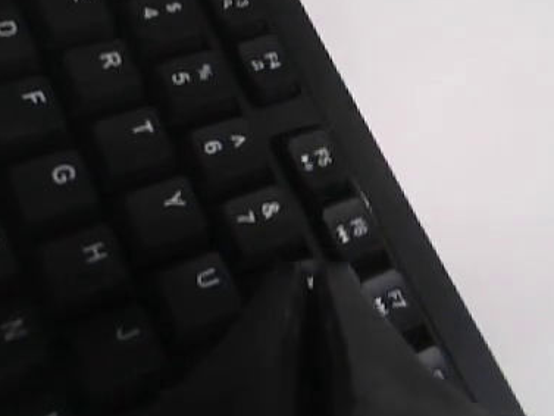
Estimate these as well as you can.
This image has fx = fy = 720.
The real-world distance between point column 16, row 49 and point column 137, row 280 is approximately 2.3 in.
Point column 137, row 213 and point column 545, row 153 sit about 5.2 in from each other.
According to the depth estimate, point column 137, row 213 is 6.1 in from the camera.
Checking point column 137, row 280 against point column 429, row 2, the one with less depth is point column 137, row 280.
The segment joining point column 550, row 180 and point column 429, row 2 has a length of 2.7 in.
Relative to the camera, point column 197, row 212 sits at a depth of 6.3 in.
